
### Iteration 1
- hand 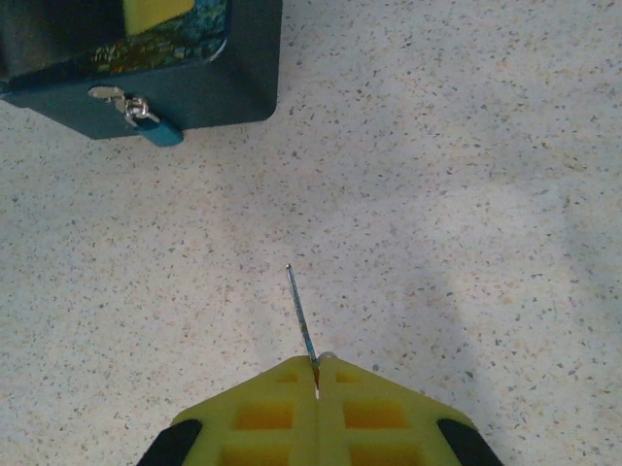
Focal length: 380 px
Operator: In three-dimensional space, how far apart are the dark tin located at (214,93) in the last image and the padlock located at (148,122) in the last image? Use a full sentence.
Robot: The straight-line distance between the dark tin located at (214,93) in the last image and the padlock located at (148,122) in the last image is 62 millimetres.
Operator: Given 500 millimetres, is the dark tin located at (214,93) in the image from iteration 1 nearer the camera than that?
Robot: Yes.

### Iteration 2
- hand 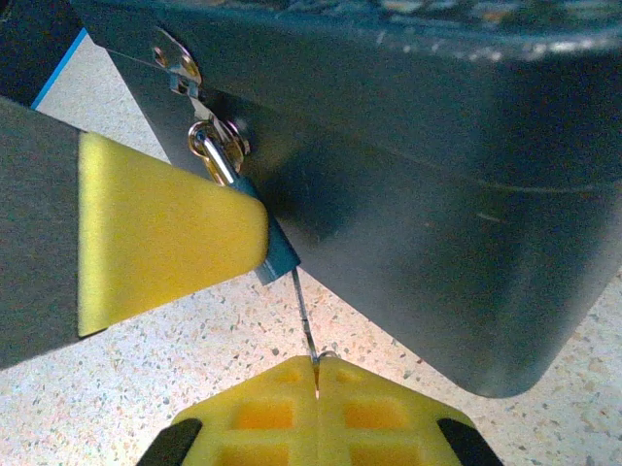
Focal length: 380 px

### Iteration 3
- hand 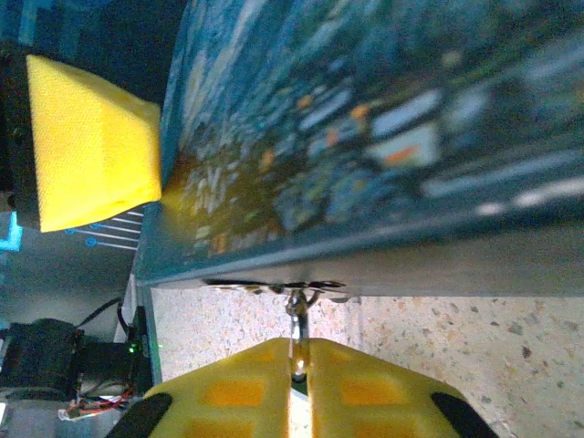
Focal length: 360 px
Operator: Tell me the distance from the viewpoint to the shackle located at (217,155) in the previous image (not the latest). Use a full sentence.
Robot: From the lens, the shackle located at (217,155) in the previous image (not the latest) is about 105 millimetres away.
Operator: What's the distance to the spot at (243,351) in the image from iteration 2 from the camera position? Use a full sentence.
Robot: The spot at (243,351) in the image from iteration 2 lies at roughly 183 millimetres from the camera.
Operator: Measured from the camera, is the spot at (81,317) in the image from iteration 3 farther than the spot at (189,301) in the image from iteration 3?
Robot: Yes.
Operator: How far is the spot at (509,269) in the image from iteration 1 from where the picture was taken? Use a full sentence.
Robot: The camera depth at the spot at (509,269) in the image from iteration 1 is 208 millimetres.
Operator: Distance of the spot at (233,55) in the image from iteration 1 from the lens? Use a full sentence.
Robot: The distance from the camera to the spot at (233,55) in the image from iteration 1 comes out to 204 millimetres.
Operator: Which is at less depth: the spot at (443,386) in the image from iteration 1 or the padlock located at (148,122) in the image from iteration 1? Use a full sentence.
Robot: Between the spot at (443,386) in the image from iteration 1 and the padlock located at (148,122) in the image from iteration 1, the one closer to the camera is the spot at (443,386) in the image from iteration 1.
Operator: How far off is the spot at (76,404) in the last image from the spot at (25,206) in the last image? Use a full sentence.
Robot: Going straight from the spot at (25,206) in the last image to the spot at (76,404) in the last image covers 376 millimetres.
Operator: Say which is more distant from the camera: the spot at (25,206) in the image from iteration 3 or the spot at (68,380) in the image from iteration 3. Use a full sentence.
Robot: Of the spot at (25,206) in the image from iteration 3 and the spot at (68,380) in the image from iteration 3, the camera is farther from the spot at (68,380) in the image from iteration 3.
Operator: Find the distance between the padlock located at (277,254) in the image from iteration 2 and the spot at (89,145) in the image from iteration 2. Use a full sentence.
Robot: From the padlock located at (277,254) in the image from iteration 2 to the spot at (89,145) in the image from iteration 2 it is 53 millimetres.
